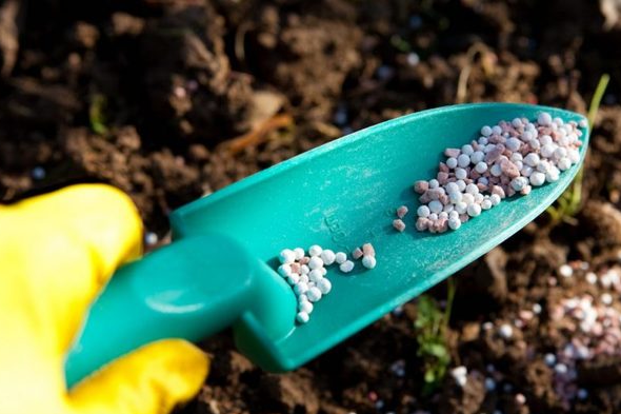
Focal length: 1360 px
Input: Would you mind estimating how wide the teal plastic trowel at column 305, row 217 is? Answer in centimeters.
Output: approx. 7.2cm
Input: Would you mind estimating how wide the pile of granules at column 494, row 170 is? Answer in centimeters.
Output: approx. 2.9cm
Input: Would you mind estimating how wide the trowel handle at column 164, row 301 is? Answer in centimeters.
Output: approx. 3.4cm
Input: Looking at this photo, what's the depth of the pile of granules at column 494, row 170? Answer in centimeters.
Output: approx. 55.1cm
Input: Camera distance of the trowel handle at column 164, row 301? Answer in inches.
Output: approx. 18.8in
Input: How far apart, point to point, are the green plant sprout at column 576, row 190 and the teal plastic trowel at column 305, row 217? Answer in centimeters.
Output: approx. 14.7cm
